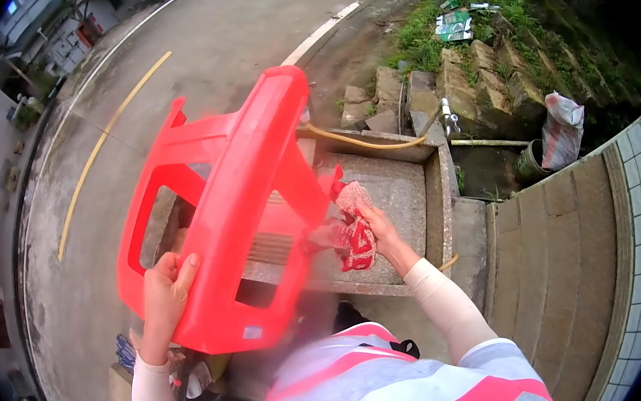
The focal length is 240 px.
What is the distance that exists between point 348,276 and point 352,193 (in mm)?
462

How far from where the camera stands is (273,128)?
1.112 feet

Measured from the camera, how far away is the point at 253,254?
75.4 centimetres

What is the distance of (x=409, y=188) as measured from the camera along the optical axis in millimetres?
995

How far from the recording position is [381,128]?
6.342 feet

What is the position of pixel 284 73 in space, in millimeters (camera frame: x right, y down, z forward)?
(-61, -219, 366)

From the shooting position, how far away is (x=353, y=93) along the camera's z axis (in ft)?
7.37

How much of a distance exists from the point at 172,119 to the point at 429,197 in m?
0.96

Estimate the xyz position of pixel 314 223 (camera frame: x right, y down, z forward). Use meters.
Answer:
(-0.011, 0.046, 0.473)

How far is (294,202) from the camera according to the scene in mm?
416

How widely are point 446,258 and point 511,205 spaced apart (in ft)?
2.76

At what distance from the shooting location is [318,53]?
8.209 feet

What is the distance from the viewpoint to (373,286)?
705 mm

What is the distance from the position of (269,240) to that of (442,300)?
23.42 inches

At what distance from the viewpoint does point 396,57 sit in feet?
7.04

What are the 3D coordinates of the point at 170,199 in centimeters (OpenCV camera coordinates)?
(-54.3, -0.5, 73.6)

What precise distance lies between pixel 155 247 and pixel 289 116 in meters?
0.70
